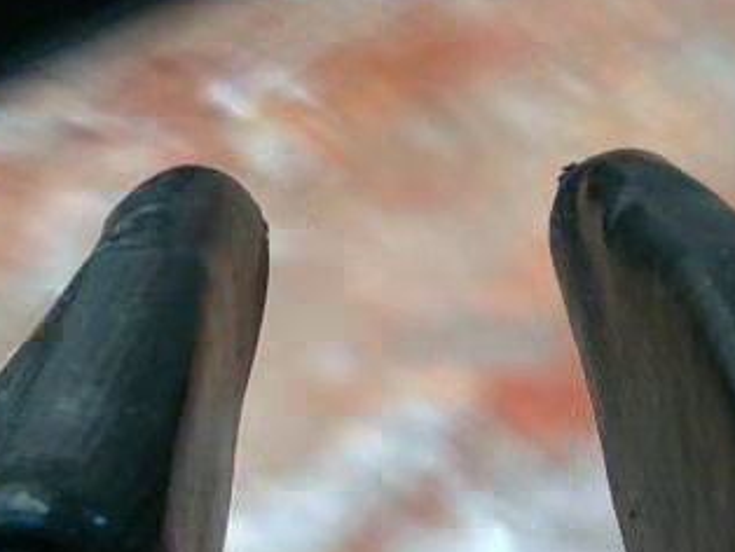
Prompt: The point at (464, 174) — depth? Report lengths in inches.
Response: 17.7 inches.

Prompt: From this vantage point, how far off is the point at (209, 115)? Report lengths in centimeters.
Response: 58.1 centimeters.

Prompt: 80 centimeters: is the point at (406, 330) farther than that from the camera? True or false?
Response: False.

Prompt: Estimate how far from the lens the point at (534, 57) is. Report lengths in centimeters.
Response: 52.3 centimeters.

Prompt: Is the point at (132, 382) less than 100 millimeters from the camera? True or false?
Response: True.

